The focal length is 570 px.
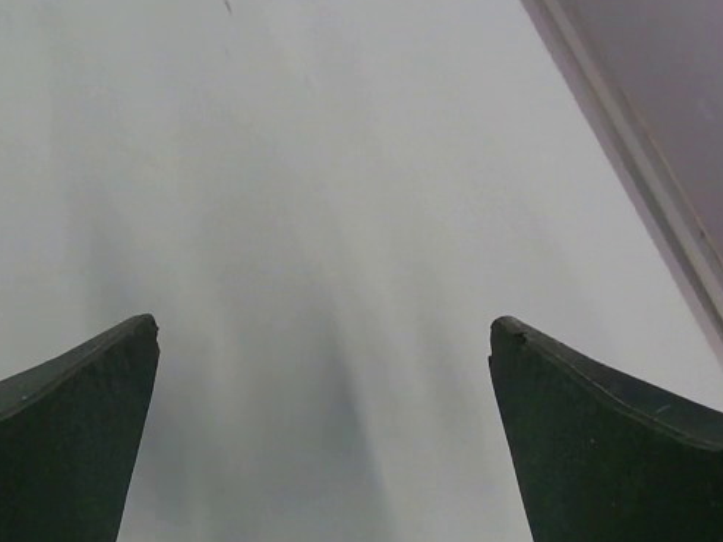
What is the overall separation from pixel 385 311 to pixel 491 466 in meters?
0.078

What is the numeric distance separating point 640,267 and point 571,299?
0.046 meters

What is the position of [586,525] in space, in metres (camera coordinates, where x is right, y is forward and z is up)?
(0.037, 0.098, -0.042)

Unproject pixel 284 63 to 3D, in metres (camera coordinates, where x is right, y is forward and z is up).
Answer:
(-0.040, 0.296, 0.108)

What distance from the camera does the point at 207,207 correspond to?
10.08 inches

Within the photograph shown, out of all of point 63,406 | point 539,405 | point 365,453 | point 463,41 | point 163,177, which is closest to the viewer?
point 63,406

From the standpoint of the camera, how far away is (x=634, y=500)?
83mm

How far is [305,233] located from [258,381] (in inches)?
2.78

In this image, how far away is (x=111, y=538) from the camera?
118 millimetres

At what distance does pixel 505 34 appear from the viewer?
1.113 feet

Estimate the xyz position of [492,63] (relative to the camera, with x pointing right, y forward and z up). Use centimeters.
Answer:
(7.4, 32.8, 11.8)

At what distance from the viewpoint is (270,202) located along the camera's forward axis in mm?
264

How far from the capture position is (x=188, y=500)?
21.0 centimetres

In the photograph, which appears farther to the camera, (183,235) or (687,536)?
(183,235)

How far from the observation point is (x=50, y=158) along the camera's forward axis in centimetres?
24.8

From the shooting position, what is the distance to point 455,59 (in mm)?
323

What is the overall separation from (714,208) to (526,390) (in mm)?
286

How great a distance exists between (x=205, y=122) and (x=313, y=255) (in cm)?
8.6

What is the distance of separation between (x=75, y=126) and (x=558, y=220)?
23.9 centimetres

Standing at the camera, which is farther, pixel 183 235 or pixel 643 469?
pixel 183 235

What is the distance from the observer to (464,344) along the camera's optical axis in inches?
10.14

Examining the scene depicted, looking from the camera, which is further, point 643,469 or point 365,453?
point 365,453

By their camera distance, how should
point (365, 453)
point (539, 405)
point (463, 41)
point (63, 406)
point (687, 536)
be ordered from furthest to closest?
point (463, 41), point (365, 453), point (539, 405), point (63, 406), point (687, 536)
